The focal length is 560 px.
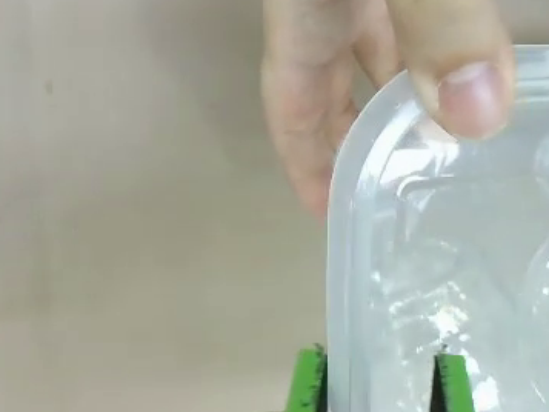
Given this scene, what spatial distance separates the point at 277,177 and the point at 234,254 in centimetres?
5.8

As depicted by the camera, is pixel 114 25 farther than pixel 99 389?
No

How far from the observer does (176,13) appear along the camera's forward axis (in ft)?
1.076

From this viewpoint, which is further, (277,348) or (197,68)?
(277,348)

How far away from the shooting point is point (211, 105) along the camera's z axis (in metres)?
0.343

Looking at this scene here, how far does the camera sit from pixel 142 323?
36.8cm

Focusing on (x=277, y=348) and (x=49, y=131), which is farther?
(x=277, y=348)

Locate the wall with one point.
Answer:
(380, 406)

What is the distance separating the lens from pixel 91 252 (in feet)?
1.160

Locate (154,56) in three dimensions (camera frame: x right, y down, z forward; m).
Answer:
(-0.075, -0.092, 0.332)

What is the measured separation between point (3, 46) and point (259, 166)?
18.5 centimetres

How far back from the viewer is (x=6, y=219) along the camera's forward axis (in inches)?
13.42

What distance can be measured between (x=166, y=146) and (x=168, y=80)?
0.135 feet

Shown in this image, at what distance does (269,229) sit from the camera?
36.6 cm

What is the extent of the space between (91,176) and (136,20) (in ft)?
0.328

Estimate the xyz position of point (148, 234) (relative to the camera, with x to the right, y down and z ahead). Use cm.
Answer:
(-8.2, 1.7, 35.6)

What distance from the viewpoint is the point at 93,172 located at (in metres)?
0.343

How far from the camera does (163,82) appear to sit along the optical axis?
0.337 meters
